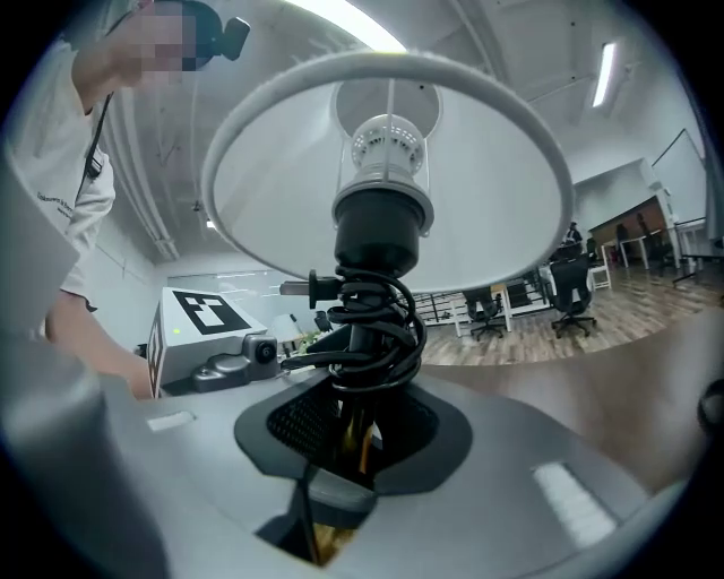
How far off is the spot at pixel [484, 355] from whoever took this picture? about 169.2 cm
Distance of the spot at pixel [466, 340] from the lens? about 234.1 cm
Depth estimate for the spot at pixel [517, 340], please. about 163.1 cm
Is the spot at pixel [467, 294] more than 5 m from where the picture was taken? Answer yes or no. no
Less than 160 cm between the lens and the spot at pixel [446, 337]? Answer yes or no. no
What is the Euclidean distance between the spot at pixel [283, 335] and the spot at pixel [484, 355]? about 213.5 cm
